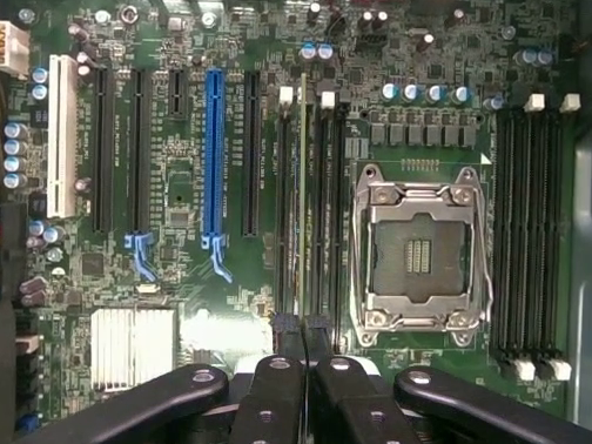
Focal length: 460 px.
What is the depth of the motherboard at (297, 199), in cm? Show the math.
Actual size ≈ 30.6 cm
Edges: (28, 202), (571, 197)
Size in the image = √((571 − 28)² + (202 − 197)²) = 543 px
Distance = focal length × actual size / size in the image = 460 × 30.6 / 543 = 25.9 cm
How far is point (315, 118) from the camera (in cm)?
25.7
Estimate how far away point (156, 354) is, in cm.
25.1
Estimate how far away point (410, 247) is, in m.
0.260
